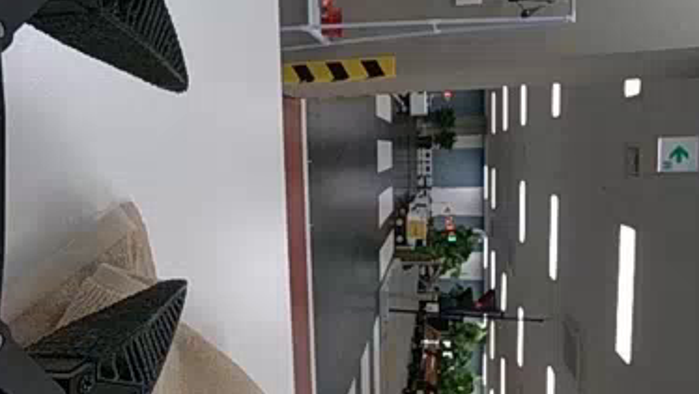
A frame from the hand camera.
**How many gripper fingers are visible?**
Two gripper fingers are visible.

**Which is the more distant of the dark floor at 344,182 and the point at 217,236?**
The dark floor at 344,182

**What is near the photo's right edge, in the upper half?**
It is a white sign with a green arrow on it.

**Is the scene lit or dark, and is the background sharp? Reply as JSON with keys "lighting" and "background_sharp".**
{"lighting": "lit", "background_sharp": false}

